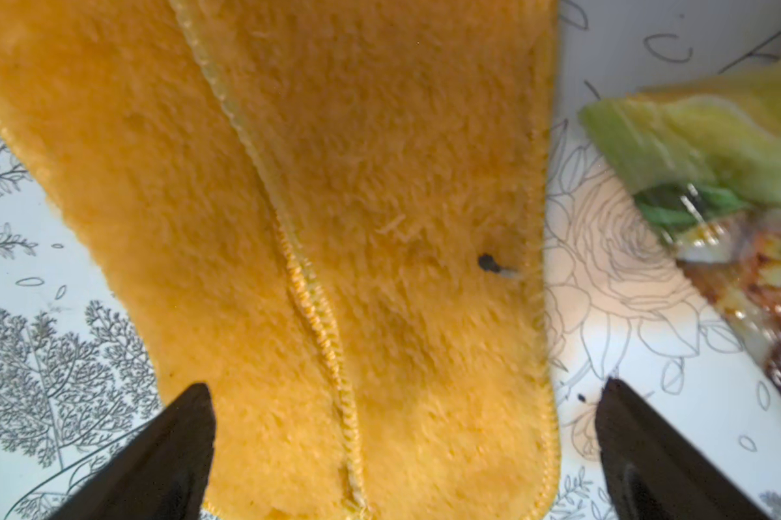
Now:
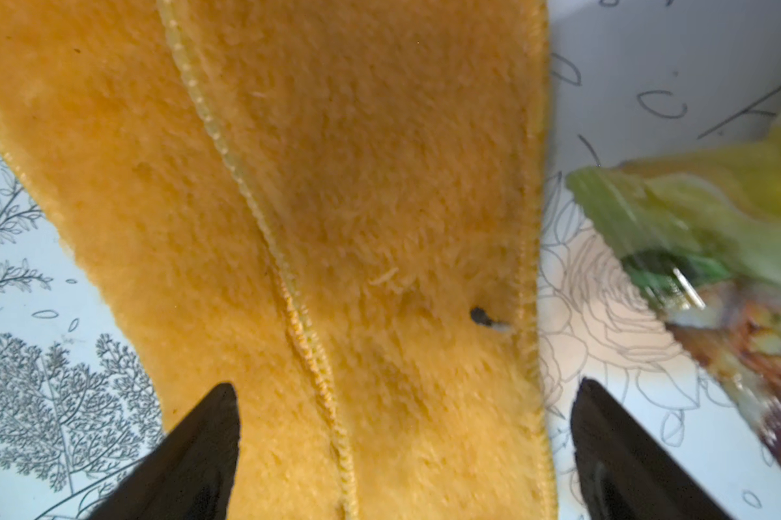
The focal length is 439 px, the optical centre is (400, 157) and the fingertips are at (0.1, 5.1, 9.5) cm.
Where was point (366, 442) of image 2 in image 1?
[373, 395]
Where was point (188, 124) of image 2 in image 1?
[183, 70]
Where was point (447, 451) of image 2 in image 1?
[452, 404]
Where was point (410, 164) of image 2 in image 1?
[417, 108]
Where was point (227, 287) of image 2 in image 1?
[225, 243]
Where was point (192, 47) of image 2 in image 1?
out of view
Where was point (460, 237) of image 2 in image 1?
[467, 183]
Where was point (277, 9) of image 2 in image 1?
out of view
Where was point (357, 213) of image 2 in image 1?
[362, 159]
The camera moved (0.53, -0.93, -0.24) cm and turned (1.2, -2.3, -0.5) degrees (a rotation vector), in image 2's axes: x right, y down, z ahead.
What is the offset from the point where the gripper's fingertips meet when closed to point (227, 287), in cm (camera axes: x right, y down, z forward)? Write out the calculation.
Same point in image 1: (225, 243)
Lens distortion: small, but non-square pixels can throw off triangulation
Depth by eye ≈ 11.7 cm
Right of the camera ≈ -4.6 cm
Down from the camera ≈ 3.2 cm
From the fingertips = (right, down, depth) − fingertips = (-4.6, 3.2, 11.7) − (0.1, 5.1, 9.5) = (-4.7, -1.9, 2.2) cm
Between the fingers? no
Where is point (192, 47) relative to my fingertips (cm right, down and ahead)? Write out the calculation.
Same point in image 1: out of view, so can't triangulate
Depth by eye ≈ 9.7 cm
Right of the camera = (x − centre x) × depth ÷ focal length = (192 − 400) × 9.7 ÷ 439 = -4.6 cm
Down from the camera = (y − centre y) × depth ÷ focal length = (47 − 157) × 9.7 ÷ 439 = -2.4 cm
From the fingertips = (right, down, depth) − fingertips = (-4.6, -2.4, 9.7) − (0.1, 5.1, 9.5) = (-4.7, -7.5, 0.2) cm
Between the fingers? no
